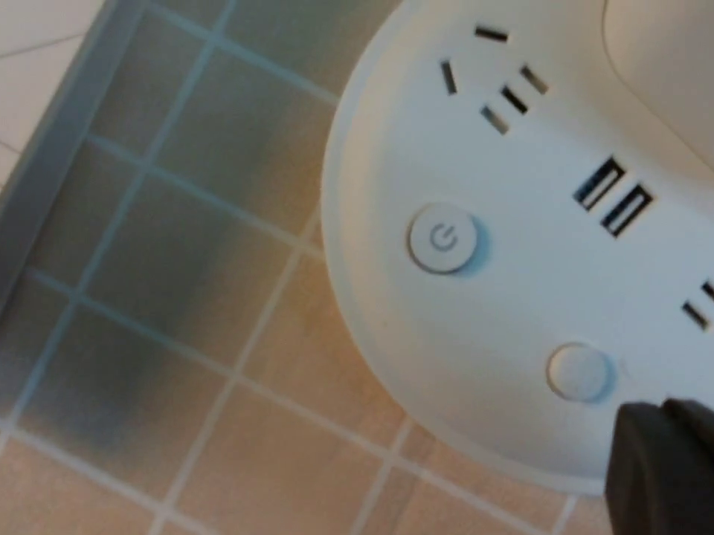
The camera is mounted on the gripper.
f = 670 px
Q: What's the depth to point (266, 285)?
A: 3.9 cm B: 8.4 cm C: 40.6 cm D: 18.5 cm
A: D
Q: I need to know which of point (198, 472) and point (493, 349) is farther from the camera.
A: point (493, 349) B: point (198, 472)
A: B
Q: Camera distance of point (189, 459)?
A: 4.7 cm B: 18.4 cm C: 2.4 cm D: 9.3 cm
A: B
Q: Which is the more distant of point (642, 295) and point (140, 267)?
A: point (642, 295) B: point (140, 267)
A: B
Q: How far away does point (197, 312) sit from the point where this was shot?
A: 39.9 cm B: 58.4 cm C: 27.3 cm D: 18.6 cm
A: D
Q: Estimate the distance that separates point (140, 267) and point (189, 459).
A: 5.3 cm B: 10.6 cm
A: A
Q: Calculate the distance from point (493, 349) to point (266, 285).
A: 6.8 cm B: 14.3 cm
A: A
Q: How much distance lies between point (197, 312) and point (642, 295), point to point?
A: 30.0 cm B: 18.5 cm C: 11.4 cm D: 7.0 cm
A: C
